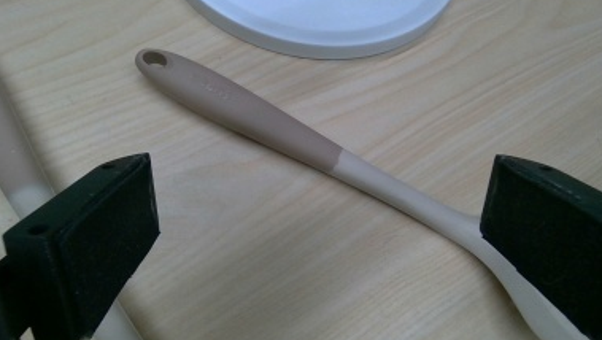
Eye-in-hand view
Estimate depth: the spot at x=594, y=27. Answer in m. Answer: approximately 0.252 m
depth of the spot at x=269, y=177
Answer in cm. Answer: approximately 17.8 cm
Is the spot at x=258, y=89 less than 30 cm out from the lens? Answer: yes
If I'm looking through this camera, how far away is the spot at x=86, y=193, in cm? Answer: approximately 7.1 cm
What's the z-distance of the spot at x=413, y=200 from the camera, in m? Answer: approximately 0.175 m
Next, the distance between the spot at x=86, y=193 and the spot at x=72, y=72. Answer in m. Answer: approximately 0.151 m
